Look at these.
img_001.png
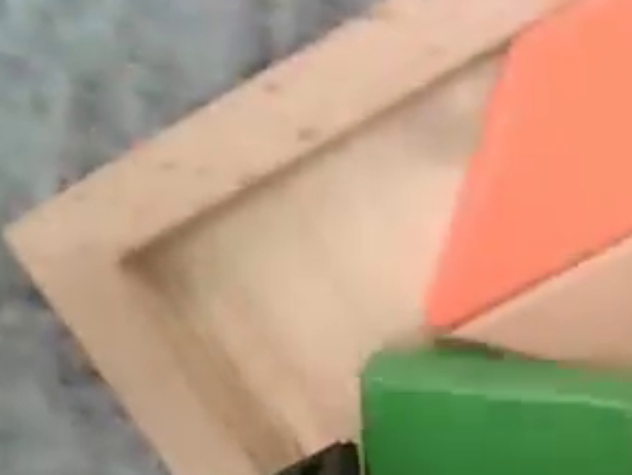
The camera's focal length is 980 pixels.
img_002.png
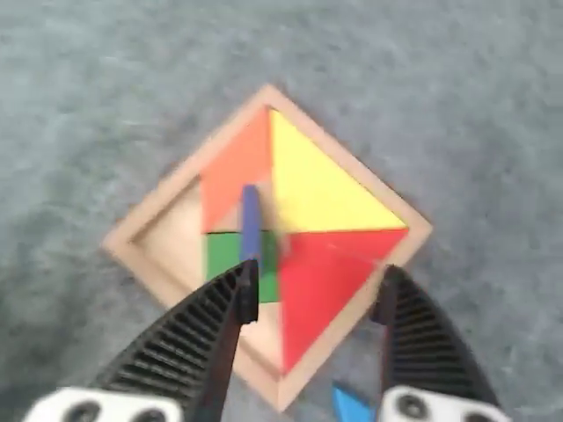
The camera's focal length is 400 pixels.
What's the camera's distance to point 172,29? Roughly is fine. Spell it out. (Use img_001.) Twelve centimetres
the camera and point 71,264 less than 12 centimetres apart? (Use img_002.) No
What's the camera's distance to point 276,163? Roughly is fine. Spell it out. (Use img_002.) Twenty-one centimetres
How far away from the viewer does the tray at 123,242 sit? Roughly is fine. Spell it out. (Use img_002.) Twenty centimetres
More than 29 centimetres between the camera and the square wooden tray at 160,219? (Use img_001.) No
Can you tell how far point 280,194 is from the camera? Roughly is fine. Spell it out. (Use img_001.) Thirteen centimetres
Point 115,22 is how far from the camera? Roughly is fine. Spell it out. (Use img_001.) Twelve centimetres
